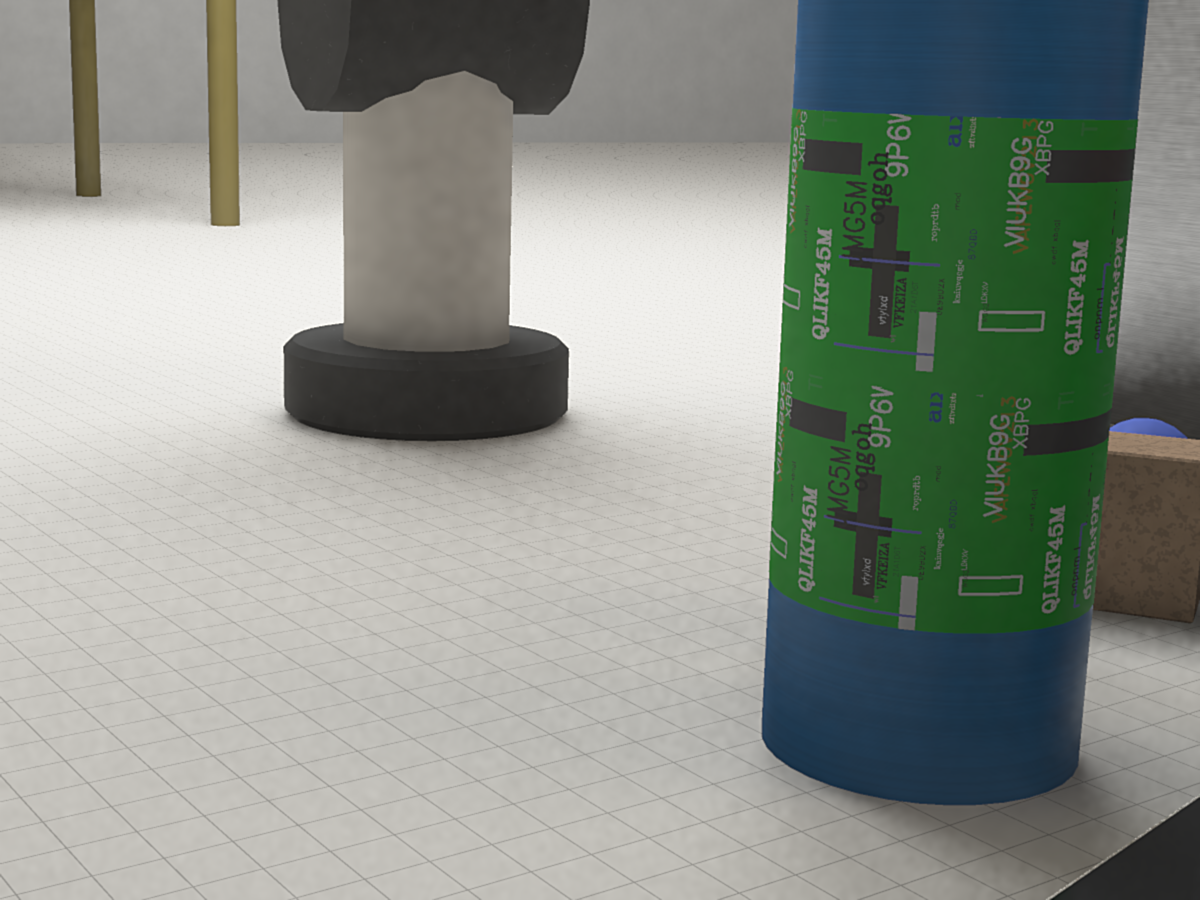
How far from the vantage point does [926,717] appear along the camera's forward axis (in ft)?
1.254

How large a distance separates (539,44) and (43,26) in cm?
258.9

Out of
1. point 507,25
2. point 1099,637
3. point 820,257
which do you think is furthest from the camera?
point 507,25

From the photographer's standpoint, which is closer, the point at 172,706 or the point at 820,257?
the point at 820,257

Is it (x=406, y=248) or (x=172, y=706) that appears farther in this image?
(x=406, y=248)

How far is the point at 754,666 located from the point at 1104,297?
150 millimetres

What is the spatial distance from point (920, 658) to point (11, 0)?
299.3 centimetres

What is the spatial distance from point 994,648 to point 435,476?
339 millimetres

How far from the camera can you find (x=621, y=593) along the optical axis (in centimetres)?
53.6

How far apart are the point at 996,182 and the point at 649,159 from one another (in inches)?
111.59

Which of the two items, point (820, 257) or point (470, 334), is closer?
point (820, 257)

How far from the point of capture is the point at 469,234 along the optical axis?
0.754 meters

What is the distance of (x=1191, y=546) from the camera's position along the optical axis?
517 mm

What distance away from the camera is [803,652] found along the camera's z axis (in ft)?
1.301

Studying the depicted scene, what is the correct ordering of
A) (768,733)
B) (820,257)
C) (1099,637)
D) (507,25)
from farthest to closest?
(507,25) > (1099,637) > (768,733) > (820,257)

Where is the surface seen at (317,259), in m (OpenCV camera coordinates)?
(-0.229, -0.155, 1.414)

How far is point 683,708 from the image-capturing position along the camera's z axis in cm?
44.0

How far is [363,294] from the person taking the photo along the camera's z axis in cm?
76.4

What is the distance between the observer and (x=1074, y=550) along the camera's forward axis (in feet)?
1.261

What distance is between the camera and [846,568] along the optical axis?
0.383 metres

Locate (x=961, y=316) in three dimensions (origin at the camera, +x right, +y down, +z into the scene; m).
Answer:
(0.075, -0.028, 0.363)

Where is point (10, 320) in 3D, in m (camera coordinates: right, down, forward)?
(-0.354, -0.078, 1.046)

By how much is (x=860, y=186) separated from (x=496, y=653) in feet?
0.583
